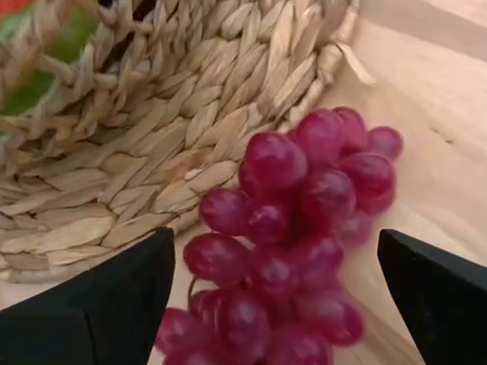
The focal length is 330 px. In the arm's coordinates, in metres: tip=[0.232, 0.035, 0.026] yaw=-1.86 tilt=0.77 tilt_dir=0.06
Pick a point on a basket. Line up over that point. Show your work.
Basket: at (98, 170)
Spot straight below the gripper: (282, 239)
Gap right in the picture ~ -0.104 m
Gap up in the picture ~ 0.047 m
Picture right, in the arm's axes = (cos(yaw), sin(yaw)) = (cos(-1.86), sin(-1.86)) = (-0.285, -0.958)
Picture up, in the arm's axes = (-sin(yaw), cos(yaw)) = (0.958, -0.285)
Move = gap right * picture right + gap up * picture up = -0.104 * (-0.285, -0.958) + 0.047 * (0.958, -0.285) = (0.075, 0.086) m
New position = tip + move = (0.232, 0.035) + (0.075, 0.086) = (0.307, 0.121) m
Distance to move = sqrt(0.075**2 + 0.086**2) = 0.114 m
Lined up to begin with (within 0.02 m)? 0.114 >= 0.02, so no
